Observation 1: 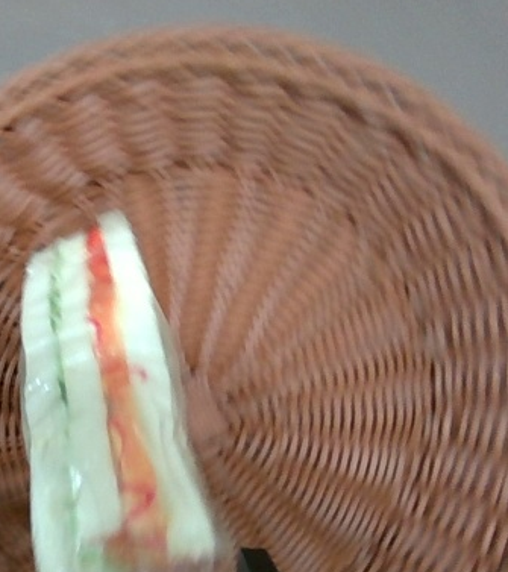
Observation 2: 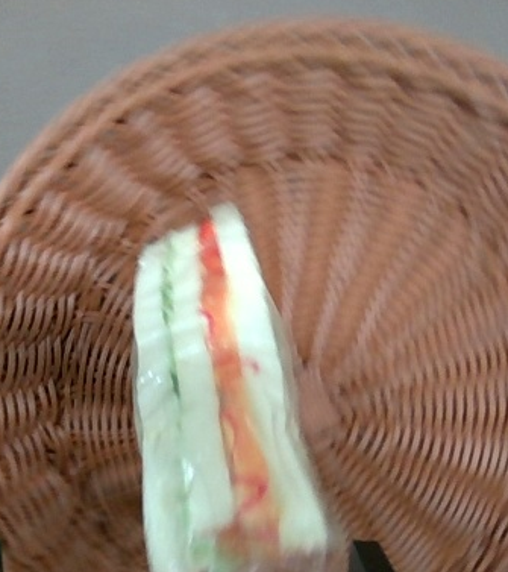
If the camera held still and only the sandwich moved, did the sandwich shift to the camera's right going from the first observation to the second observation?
yes
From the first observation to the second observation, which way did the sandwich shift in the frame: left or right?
right
